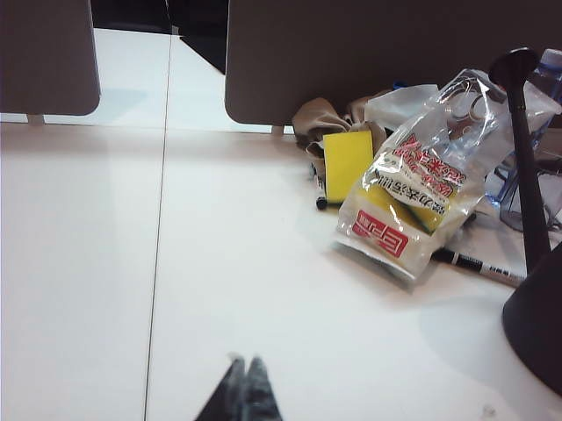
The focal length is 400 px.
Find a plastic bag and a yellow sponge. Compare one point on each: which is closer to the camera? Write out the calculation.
Plastic bag: at (420, 189), depth ≈ 45.5 cm
Yellow sponge: at (348, 151), depth ≈ 57.0 cm
Compare the depths: 45.5 < 57.0
Closer: plastic bag
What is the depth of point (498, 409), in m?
0.34
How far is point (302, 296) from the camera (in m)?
0.42
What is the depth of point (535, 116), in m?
0.49
